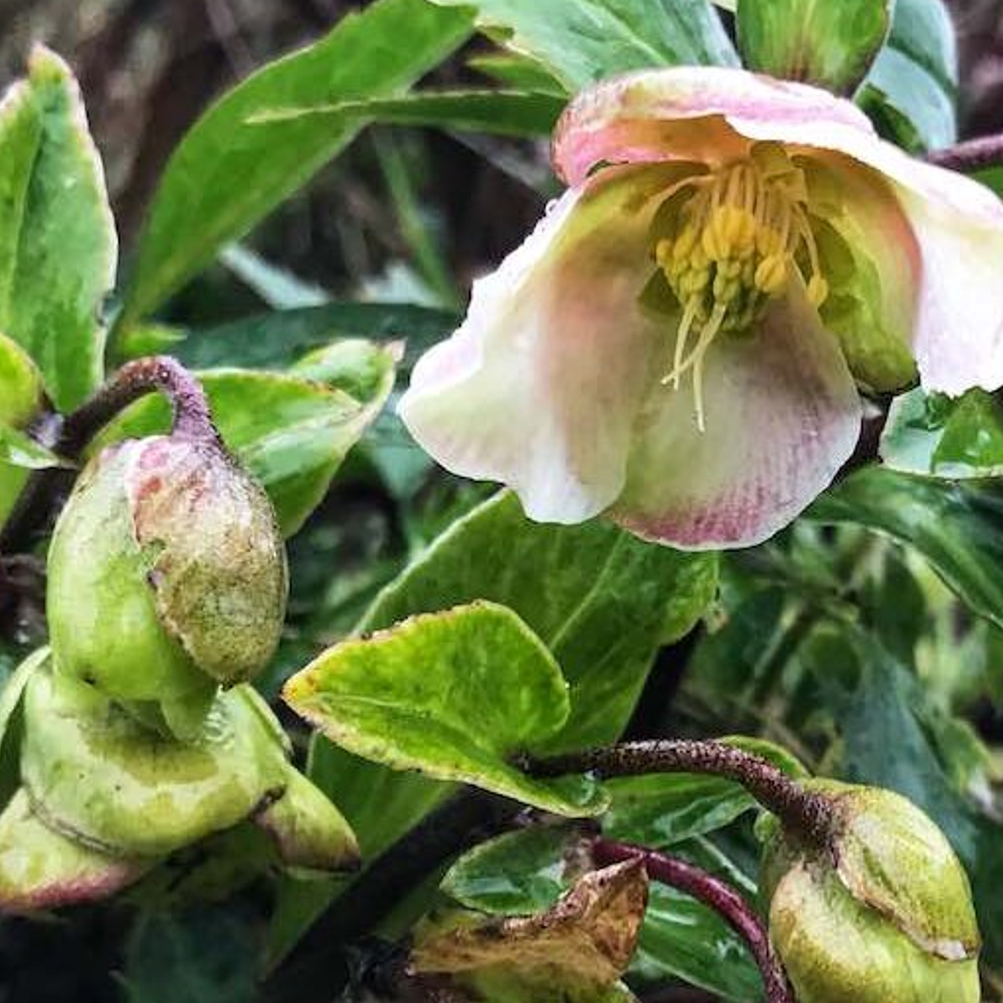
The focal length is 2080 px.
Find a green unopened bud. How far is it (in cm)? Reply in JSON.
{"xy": [875, 927], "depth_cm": 19.5}
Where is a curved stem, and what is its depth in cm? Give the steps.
Pixel: (702, 763)
Edges: (521, 757), (830, 806)
Apparent size = sqrt((830 - 521)**2 + (806 - 757)**2) = 313 px
True size ~ 3.1 cm
Distance = focal length * true size / apparent size = 2080 * 3.1 / 313 = 20.6 cm
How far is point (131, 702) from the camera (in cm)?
19.3
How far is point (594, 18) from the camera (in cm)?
23.1
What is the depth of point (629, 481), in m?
0.21
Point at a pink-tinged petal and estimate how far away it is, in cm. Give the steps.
Pixel: (552, 357)
Edges: (501, 479), (633, 170)
Apparent size = sqrt((633 - 501)**2 + (479 - 170)**2) = 336 px
True size ~ 3.4 cm
Distance = focal length * true size / apparent size = 2080 * 3.4 / 336 = 21.0 cm
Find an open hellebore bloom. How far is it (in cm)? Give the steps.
Pixel: (720, 310)
Edges: (416, 432), (992, 196)
Apparent size = sqrt((992 - 416)**2 + (432 - 196)**2) = 622 px
True size ~ 6.4 cm
Distance = focal length * true size / apparent size = 2080 * 6.4 / 622 = 21.4 cm
